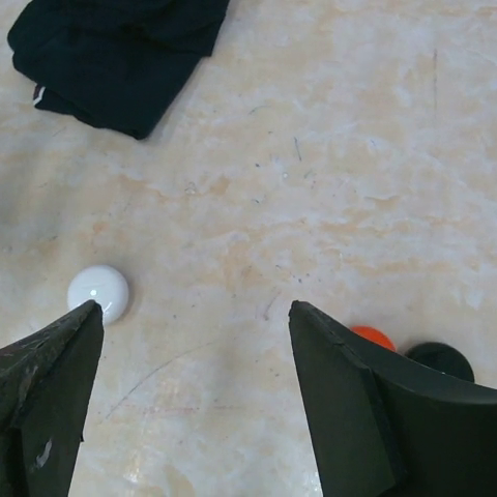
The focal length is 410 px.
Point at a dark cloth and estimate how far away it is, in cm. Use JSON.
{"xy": [111, 62], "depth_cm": 36.0}
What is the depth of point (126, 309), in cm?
33.4
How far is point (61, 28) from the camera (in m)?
0.37
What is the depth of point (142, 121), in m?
0.35
